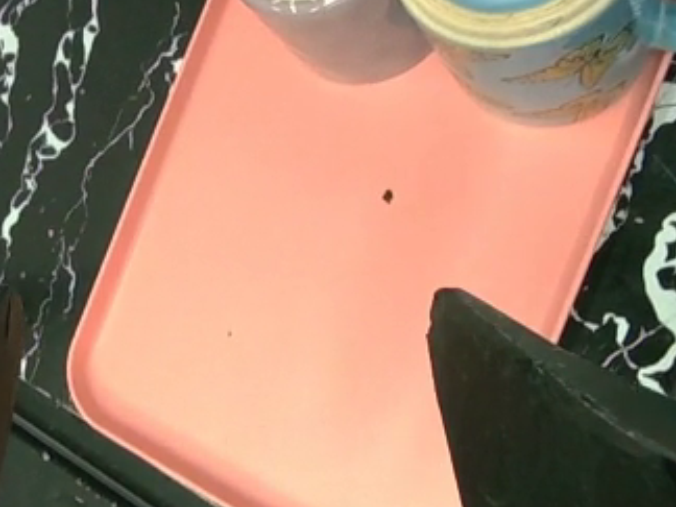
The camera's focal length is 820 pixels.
Query: ok so the point at (7, 382) and the point at (341, 7), which one is further away from the camera in this shot
Result: The point at (341, 7) is deeper.
Query: Depth estimate for the point at (616, 483), please.
Result: I'd say 3.3 inches.
Query: Can you tell how far the point at (533, 165) is from the camera?
Result: I'd say 14.6 inches.
Query: The point at (616, 483) from the point at (341, 7), distance?
Result: It's about 10.4 inches.
